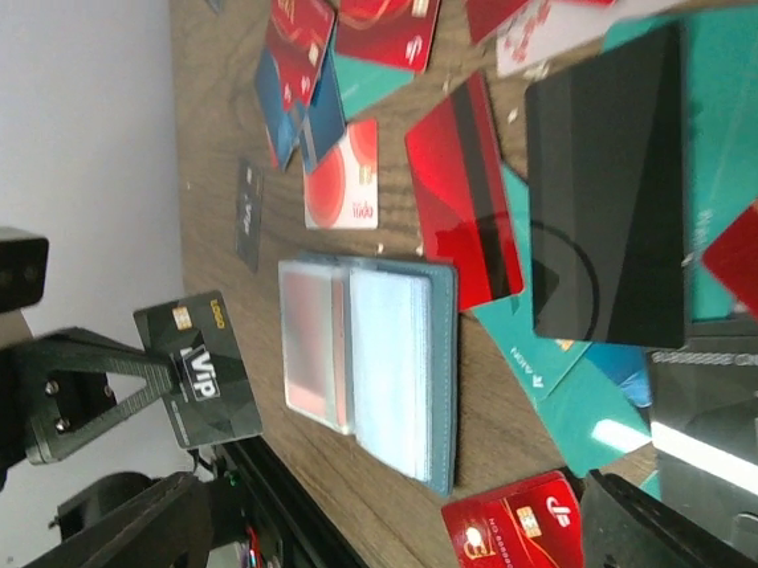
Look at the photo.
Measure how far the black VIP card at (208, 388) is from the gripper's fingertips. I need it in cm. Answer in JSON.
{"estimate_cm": 22.0}

